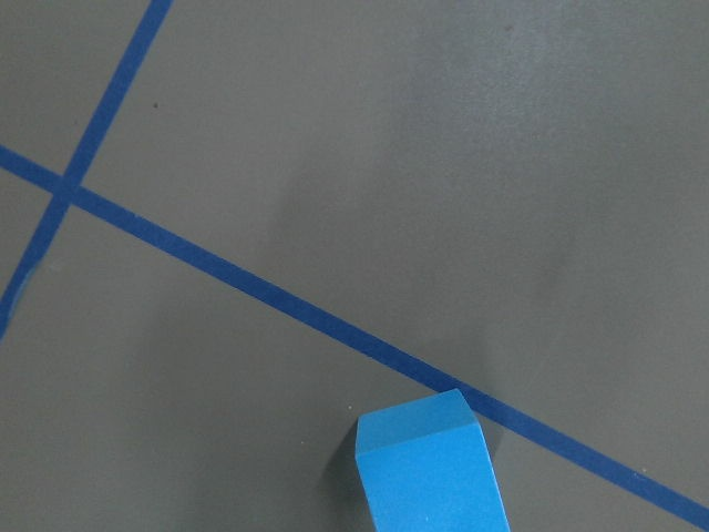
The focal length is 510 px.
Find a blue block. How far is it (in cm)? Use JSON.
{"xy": [424, 466], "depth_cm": 19.3}
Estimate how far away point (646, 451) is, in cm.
24.4
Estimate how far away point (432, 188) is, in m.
0.24
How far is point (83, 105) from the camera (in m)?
0.25
